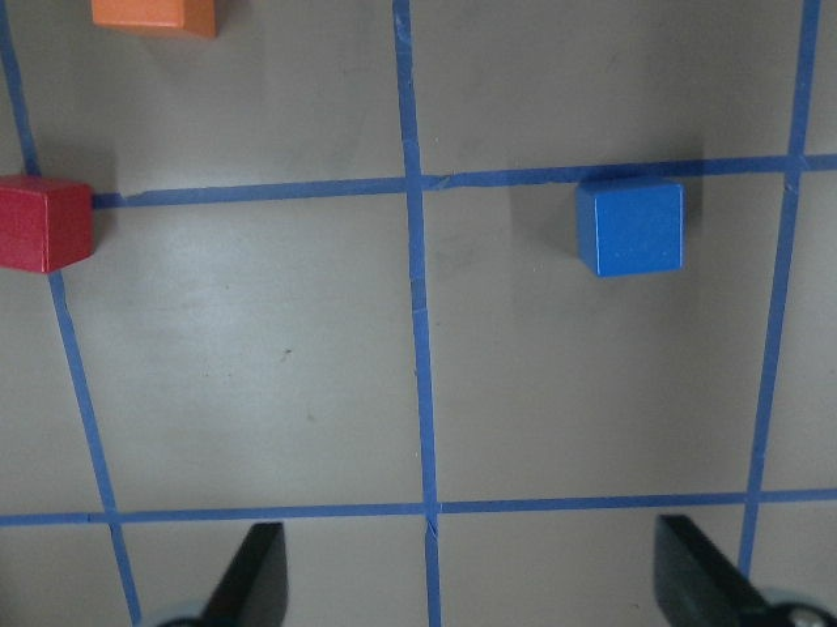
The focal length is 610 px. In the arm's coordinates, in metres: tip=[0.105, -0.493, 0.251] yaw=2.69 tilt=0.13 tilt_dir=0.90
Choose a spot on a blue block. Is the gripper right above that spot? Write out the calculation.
Blue block: pixel (632, 218)
Spot straight below the gripper: (451, 313)
Error right in the picture ≈ 0.102 m
Error up in the picture ≈ 0.065 m
Picture right, in the arm's axes = (cos(yaw), sin(yaw)) = (cos(2.69), sin(2.69)) = (-0.900, 0.436)
Picture up, in the arm's axes = (-sin(yaw), cos(yaw)) = (-0.436, -0.900)
Move = error right × picture right + error up × picture up = 0.102 × (-0.900, 0.436) + 0.065 × (-0.436, -0.900) = (-0.120, -0.014) m
Target = tip + move = (0.105, -0.493) + (-0.120, -0.014) = (-0.015, -0.507) m
Length of the move = √((-0.120)² + (-0.014)²) = 0.121 m
Lined up (within 0.02 m)? 0.121 ≥ 0.02, so no
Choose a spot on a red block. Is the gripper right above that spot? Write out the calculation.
Red block: pixel (45, 212)
Spot straight below the gripper: (451, 313)
Error right in the picture ≈ -0.236 m
Error up in the picture ≈ 0.078 m
Picture right, in the arm's axes = (cos(yaw), sin(yaw)) = (cos(2.69), sin(2.69)) = (-0.900, 0.436)
Picture up, in the arm's axes = (-sin(yaw), cos(yaw)) = (-0.436, -0.900)
Move = error right × picture right + error up × picture up = -0.236 × (-0.900, 0.436) + 0.078 × (-0.436, -0.900) = (0.178, -0.173) m
Target = tip + move = (0.105, -0.493) + (0.178, -0.173) = (0.283, -0.666) m
Length of the move = √(0.178² + (-0.173)²) = 0.248 m
Lined up (within 0.02 m)? 0.248 ≥ 0.02, so no
